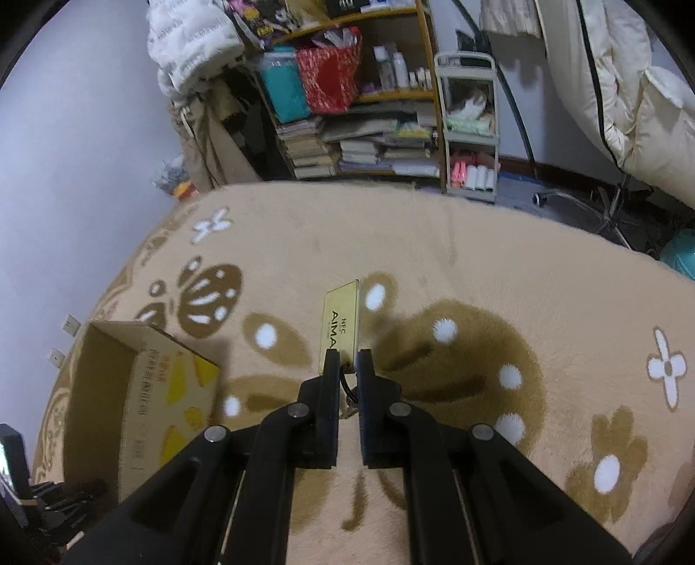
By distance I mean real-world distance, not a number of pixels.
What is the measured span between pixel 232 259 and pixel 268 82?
2.694ft

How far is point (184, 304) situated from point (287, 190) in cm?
26.0

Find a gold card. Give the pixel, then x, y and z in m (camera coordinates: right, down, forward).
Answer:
(341, 320), at (-0.002, 0.017, 0.149)

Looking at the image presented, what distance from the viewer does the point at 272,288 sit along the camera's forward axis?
306 mm

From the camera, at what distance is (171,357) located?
19.3 centimetres

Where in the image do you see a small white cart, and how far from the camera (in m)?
(469, 126), 0.687 m

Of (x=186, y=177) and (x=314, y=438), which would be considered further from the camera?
(x=186, y=177)

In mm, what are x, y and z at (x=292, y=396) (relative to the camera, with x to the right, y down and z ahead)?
(-49, 98, 228)

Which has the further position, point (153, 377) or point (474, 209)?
point (474, 209)

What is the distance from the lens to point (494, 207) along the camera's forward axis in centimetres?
31.4

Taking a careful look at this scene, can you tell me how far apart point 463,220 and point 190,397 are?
36.2cm

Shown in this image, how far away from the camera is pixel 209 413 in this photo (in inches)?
8.96

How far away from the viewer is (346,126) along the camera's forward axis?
936 mm

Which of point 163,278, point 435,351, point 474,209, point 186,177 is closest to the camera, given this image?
point 435,351

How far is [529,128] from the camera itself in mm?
771

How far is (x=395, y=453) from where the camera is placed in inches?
2.41

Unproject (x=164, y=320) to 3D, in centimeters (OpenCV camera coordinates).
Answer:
(-26.0, 4.6, 31.9)

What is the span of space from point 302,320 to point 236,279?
12.2 centimetres

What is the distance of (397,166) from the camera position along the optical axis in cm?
97.6
